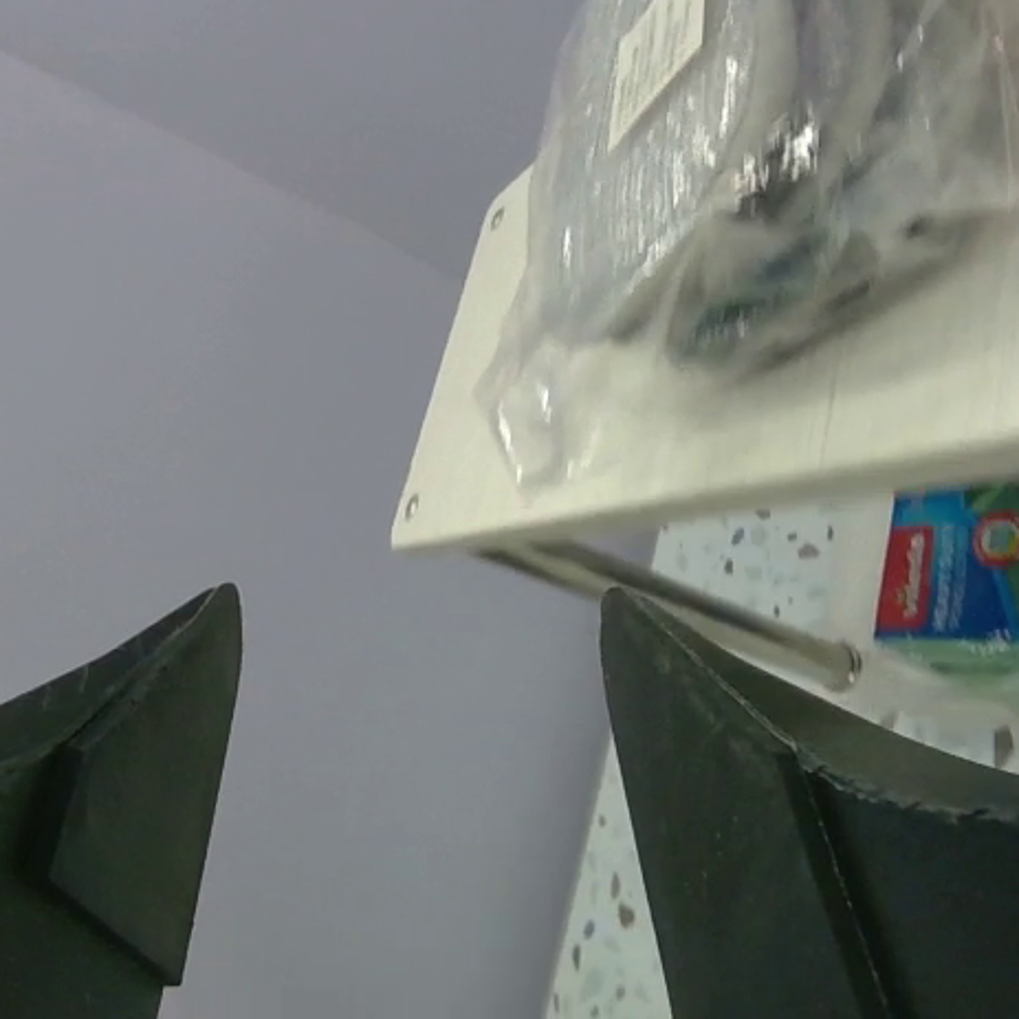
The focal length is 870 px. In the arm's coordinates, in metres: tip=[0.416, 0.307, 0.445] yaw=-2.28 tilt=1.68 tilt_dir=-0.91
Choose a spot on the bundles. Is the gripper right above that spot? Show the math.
Bundles: at (764, 163)
Spot straight below the gripper: (754, 739)
Gap right in the picture ≈ 0.081 m
Gap up in the picture ≈ 0.058 m
Picture right, in the arm's axes = (cos(yaw), sin(yaw)) = (cos(-2.28), sin(-2.28)) = (-0.651, -0.759)
Picture up, in the arm's axes = (-sin(yaw), cos(yaw)) = (0.759, -0.651)
Move = gap right · picture right + gap up · picture up = 0.081 · (-0.651, -0.759) + 0.058 · (0.759, -0.651) = (-0.009, -0.099) m
New position = tip + move = (0.416, 0.307) + (-0.009, -0.099) = (0.407, 0.208) m
Distance to move = √((-0.009)² + (-0.099)²) = 0.099 m
Lined up (within 0.02 m)? 0.099 ≥ 0.02, so no
